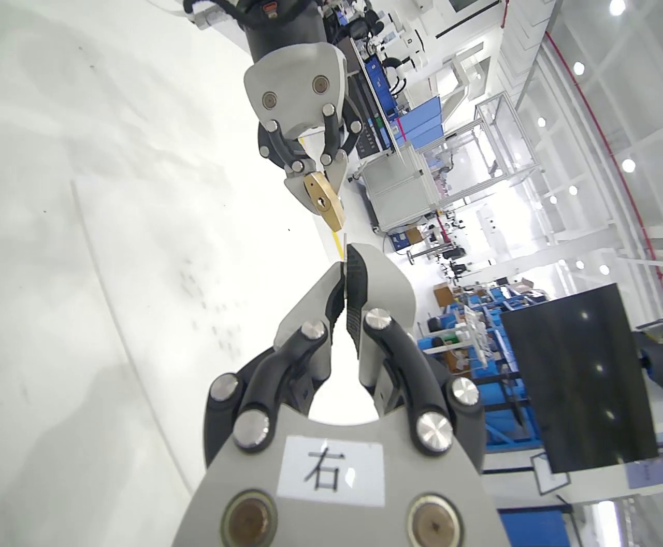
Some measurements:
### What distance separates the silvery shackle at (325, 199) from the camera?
It's 179 mm away.

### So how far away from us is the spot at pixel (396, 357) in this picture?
Estimated at 75 mm.

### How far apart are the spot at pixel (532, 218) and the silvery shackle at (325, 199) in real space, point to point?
My estimate is 6200 mm.

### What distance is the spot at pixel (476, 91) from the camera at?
Depth: 5138 mm.

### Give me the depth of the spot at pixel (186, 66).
Approximately 350 mm.

